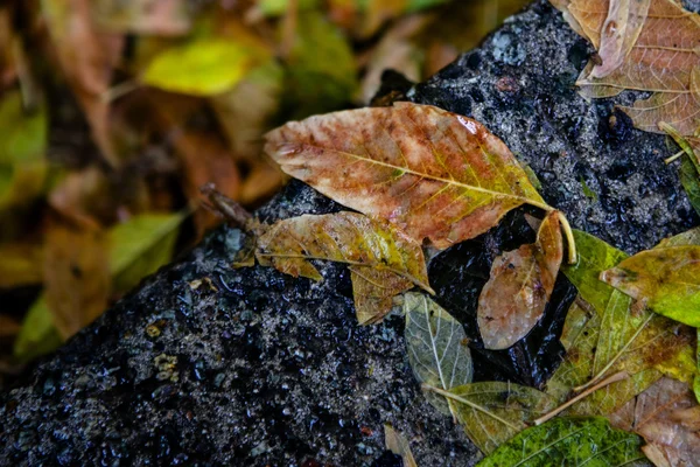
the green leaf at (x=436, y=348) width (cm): 1.5
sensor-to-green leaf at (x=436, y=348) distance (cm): 24.2
